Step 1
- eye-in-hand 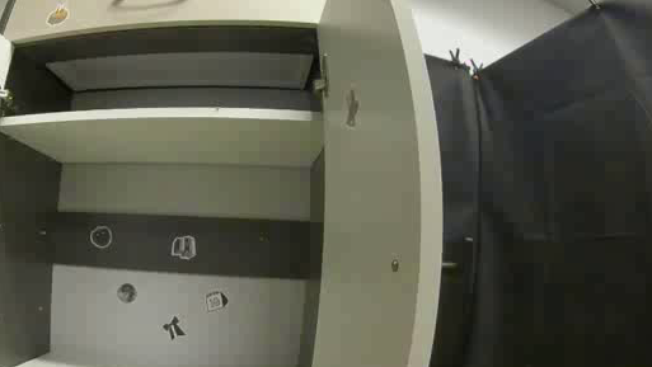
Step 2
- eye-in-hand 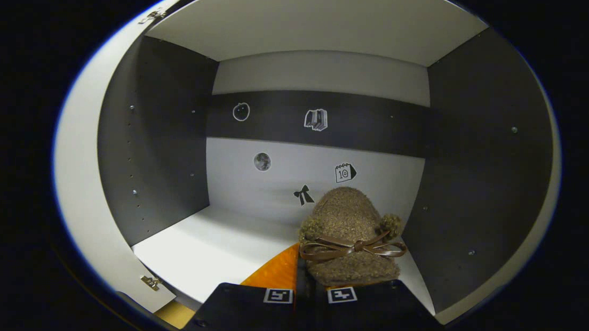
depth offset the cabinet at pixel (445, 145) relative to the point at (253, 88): -13.3 cm
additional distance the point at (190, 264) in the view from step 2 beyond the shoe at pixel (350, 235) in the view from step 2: 9.1 cm
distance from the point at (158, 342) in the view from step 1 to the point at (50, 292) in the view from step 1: 24.3 cm
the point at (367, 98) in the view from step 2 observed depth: 27.6 cm
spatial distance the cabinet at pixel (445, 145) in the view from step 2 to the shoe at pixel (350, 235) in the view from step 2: 24.7 cm
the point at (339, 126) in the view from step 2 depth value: 29.9 cm
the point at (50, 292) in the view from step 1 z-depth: 61.1 cm
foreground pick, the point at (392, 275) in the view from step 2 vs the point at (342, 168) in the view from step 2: the point at (392, 275) in the view from step 2
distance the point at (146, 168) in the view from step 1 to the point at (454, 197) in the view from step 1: 89.3 cm
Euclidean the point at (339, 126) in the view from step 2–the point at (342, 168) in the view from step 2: 9.0 cm
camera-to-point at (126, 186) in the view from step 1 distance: 71.1 cm
